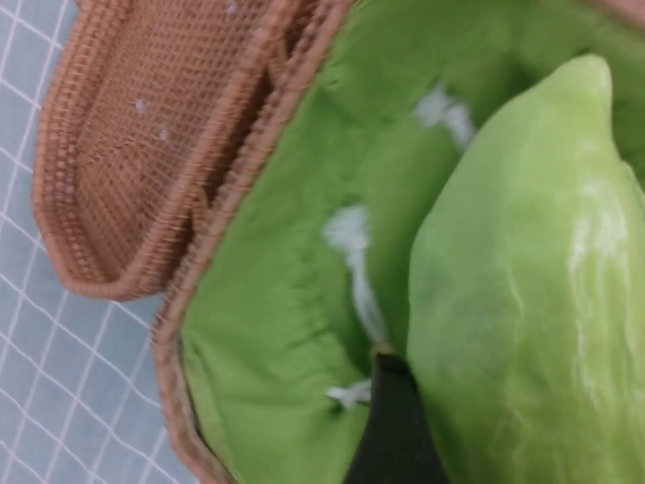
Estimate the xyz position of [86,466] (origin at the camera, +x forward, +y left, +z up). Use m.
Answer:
(0.482, 0.189, -0.179)

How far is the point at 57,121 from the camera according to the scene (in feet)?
1.354

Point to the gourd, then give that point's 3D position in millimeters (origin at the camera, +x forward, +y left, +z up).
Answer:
(549,303), at (84, -31, -8)

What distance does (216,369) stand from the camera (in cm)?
26.4

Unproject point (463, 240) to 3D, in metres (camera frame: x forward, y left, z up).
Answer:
(0.097, -0.022, 0.000)

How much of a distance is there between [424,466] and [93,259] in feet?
1.108

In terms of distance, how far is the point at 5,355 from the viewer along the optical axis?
504mm

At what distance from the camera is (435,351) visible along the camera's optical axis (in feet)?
0.321

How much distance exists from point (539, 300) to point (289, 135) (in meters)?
0.162

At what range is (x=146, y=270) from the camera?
30.4 cm

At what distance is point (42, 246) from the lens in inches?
18.13

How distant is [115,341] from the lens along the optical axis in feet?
1.440

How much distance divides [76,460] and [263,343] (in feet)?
0.988

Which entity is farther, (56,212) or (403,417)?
(56,212)

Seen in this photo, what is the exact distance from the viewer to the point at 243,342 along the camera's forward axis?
27.2 cm

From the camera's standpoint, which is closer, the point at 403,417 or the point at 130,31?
the point at 403,417

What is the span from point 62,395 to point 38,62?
0.840 feet

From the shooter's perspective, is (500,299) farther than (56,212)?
No
